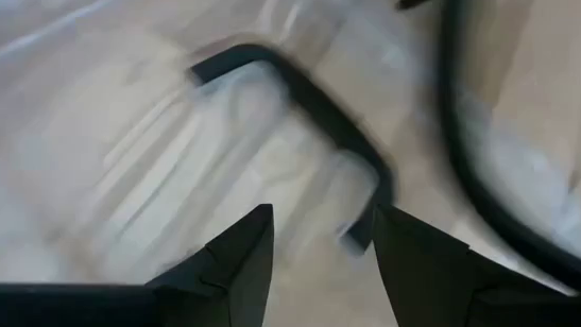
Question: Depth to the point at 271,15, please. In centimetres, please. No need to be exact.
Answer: 18 cm

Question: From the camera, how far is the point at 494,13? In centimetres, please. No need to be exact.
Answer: 22 cm

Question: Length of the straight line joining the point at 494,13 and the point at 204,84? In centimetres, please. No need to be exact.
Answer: 19 cm

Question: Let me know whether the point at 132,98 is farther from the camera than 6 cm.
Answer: yes

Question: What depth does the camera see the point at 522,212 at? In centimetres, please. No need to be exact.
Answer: 18 cm

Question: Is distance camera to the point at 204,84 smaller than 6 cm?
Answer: no

